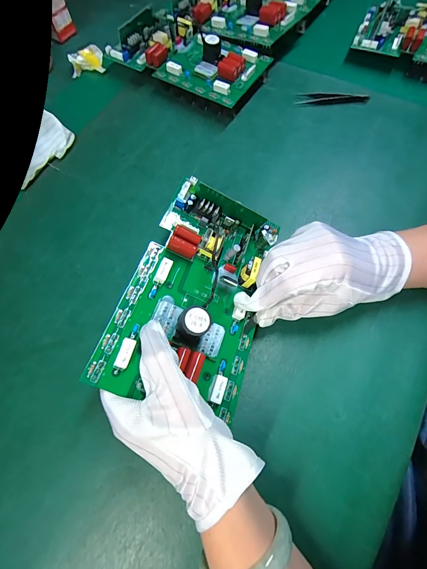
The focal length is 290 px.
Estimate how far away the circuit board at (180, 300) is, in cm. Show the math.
Edge pixels: (234, 199), (134, 399)
Real size parallel to the image plane ≈ 20.7 cm
Apparent size = sqrt((234 - 134)^2 + (399 - 199)^2) = 224 px
Distance = focal length * real size / apparent size = 290 * 20.7 / 224 = 26.8 cm
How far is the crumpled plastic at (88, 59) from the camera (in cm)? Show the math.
Edge pixels: (68, 60), (103, 54)
Real size parallel to the image plane ≈ 5.6 cm
Apparent size = sqrt((103 - 68)^2 + (60 - 54)^2) = 36 px
Distance = focal length * real size / apparent size = 290 * 5.6 / 36 = 45.1 cm
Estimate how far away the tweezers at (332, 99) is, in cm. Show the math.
Edge pixels: (295, 99), (369, 99)
Real size parallel to the image plane ≈ 11.2 cm
Apparent size = 369 - 295 = 74 px
Distance = focal length * real size / apparent size = 290 * 11.2 / 74 = 43.9 cm
